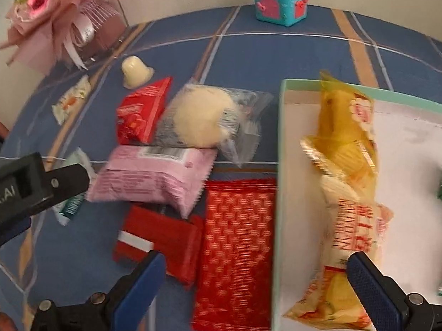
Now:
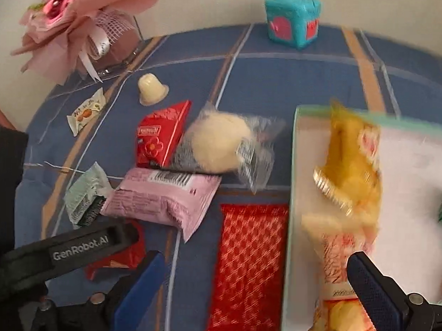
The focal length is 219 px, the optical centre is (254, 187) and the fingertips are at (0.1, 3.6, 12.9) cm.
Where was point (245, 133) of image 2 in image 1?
[229, 105]
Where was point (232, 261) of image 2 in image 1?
[219, 243]
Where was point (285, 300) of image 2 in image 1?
[276, 283]
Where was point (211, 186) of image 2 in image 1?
[205, 160]
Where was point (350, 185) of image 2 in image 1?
[343, 157]
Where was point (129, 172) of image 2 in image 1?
[114, 152]
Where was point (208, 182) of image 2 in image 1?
[203, 155]
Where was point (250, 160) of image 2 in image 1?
[234, 133]
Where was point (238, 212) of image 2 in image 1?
[223, 189]
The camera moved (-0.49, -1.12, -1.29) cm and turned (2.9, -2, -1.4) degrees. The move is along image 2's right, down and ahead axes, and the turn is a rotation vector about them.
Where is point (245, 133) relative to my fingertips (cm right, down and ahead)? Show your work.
In image 1: (229, 105)
Lens distortion: too large to triangulate
Estimated depth ≈ 17.6 cm
Right of the camera ≈ -0.7 cm
Down from the camera ≈ -4.5 cm
From the fingertips = (right, down, depth) - fingertips = (-0.7, -4.5, 17.6) - (0.1, 3.6, 12.9) = (-0.8, -8.1, 4.7) cm
Between the fingers? no
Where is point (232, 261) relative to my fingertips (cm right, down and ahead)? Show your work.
In image 1: (219, 243)
Lens distortion: small
With the camera's turn undone = (219, 243) rotated by (-2.9, 2, 1.4) degrees = (225, 254)
Shift in x = 225 - 232 = -7 px, too small to triangulate
Estimated depth ≈ 16.3 cm
Right of the camera ≈ -1.6 cm
Down from the camera ≈ 5.8 cm
From the fingertips = (right, down, depth) - fingertips = (-1.6, 5.8, 16.3) - (0.1, 3.6, 12.9) = (-1.7, 2.2, 3.4) cm
Between the fingers? no
